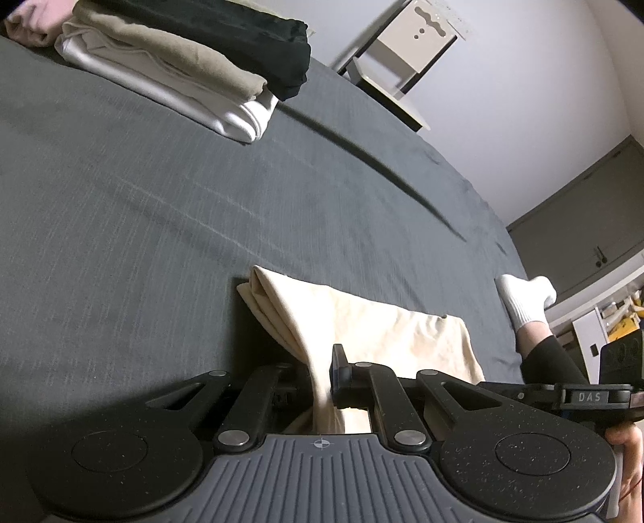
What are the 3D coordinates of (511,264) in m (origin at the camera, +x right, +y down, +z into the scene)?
(0.458, -0.038, 0.620)

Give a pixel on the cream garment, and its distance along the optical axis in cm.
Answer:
(362, 322), 17.8 cm

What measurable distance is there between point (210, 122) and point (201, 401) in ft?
0.61

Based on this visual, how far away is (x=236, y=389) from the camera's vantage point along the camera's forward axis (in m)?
0.09

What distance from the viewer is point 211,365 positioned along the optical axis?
0.12 meters

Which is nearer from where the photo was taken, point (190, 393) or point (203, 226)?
point (190, 393)

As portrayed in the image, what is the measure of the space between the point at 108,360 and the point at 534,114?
242.7 centimetres

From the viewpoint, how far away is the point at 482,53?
1.19 meters

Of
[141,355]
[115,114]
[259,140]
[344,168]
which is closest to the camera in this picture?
[141,355]

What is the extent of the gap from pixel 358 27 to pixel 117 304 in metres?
1.70

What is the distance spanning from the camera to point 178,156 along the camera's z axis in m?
0.16

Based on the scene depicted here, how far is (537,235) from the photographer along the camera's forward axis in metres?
2.18

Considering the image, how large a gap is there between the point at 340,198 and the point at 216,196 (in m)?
0.11

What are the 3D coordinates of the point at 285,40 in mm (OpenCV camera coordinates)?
(-27, -189, 181)

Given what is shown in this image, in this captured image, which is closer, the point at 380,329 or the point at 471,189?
the point at 380,329

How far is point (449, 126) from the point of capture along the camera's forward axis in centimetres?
164.7

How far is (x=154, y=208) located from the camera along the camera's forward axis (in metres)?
0.13

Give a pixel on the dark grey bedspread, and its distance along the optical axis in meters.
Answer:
(201,193), 0.157 meters

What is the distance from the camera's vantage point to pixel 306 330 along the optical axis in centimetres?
12.1
